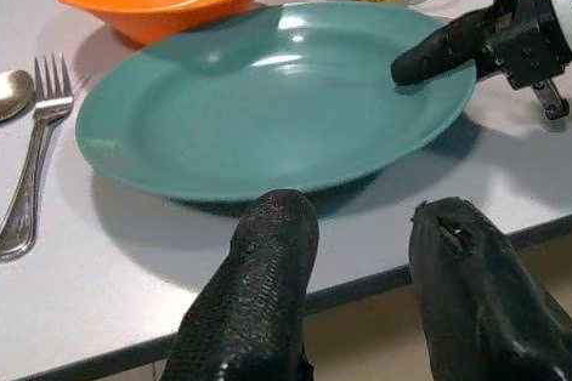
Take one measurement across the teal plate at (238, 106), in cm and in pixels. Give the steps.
Real size ≈ 22.3 cm
Endpoints: (77, 130), (473, 72)
Size in the image = √((473 - 77)² + (130 - 72)²) = 400 px
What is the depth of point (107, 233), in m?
0.24
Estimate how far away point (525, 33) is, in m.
0.24
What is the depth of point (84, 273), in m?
0.23
